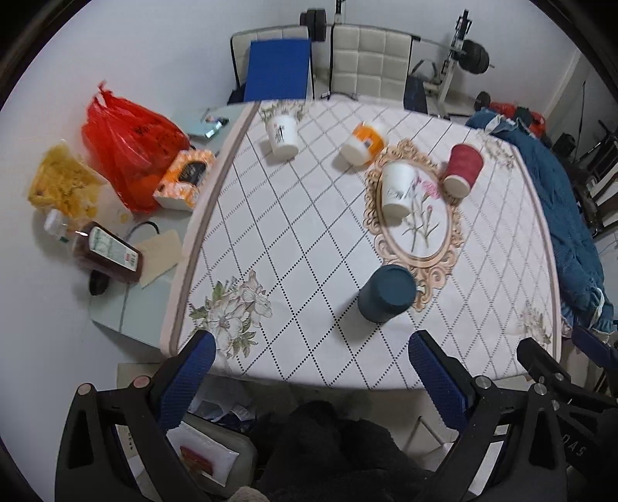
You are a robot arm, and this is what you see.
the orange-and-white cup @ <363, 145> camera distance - 418 mm
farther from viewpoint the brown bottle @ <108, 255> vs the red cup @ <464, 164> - the red cup
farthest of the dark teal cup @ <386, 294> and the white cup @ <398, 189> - the white cup
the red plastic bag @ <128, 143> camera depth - 353 mm
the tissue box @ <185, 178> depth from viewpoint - 425 mm
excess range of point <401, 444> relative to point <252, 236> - 424 mm
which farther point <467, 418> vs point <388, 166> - point <388, 166>
